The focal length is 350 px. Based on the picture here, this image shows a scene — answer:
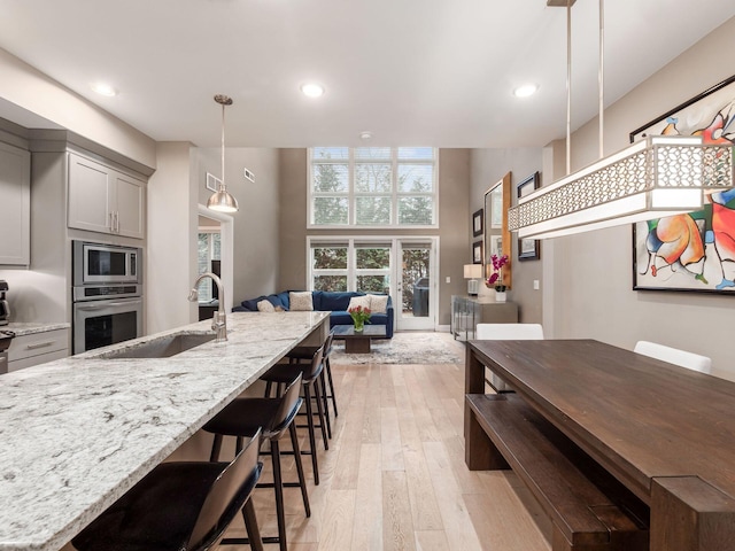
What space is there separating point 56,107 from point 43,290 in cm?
133

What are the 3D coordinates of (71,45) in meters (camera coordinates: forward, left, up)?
(2.04, 1.74, 1.36)

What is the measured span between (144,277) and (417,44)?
3.27m

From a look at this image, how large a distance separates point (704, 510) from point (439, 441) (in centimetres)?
197

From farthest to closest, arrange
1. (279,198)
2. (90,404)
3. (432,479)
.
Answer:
(279,198) > (432,479) > (90,404)

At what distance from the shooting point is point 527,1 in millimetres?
1716

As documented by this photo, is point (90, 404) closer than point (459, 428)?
Yes

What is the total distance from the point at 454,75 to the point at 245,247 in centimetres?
429

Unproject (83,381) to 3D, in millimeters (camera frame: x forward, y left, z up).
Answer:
(1199, 983, -367)

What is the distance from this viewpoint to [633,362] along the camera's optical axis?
1.80 m

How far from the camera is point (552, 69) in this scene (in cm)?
227

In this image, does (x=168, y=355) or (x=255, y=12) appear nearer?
(x=255, y=12)

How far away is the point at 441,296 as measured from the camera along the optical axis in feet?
24.8

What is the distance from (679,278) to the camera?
212 cm

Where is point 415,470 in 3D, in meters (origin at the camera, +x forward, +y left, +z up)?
(2.15, -0.30, -1.21)

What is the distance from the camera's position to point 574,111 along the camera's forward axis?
115 inches

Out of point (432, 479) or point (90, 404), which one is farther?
point (432, 479)

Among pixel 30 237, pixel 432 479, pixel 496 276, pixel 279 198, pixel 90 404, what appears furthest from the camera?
pixel 279 198

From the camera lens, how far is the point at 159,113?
9.52 feet

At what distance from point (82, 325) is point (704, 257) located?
423 cm

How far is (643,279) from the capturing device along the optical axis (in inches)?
95.1

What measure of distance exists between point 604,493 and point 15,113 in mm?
3804

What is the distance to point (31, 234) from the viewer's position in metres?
2.59
